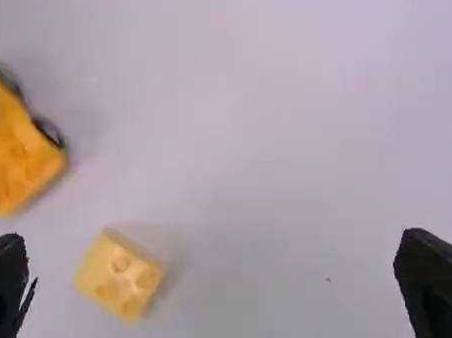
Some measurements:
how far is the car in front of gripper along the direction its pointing About 12.6 cm
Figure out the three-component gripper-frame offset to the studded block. 5.3 cm to the left; 10.4 cm down; 8.5 cm forward
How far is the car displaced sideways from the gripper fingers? 12.5 cm to the left
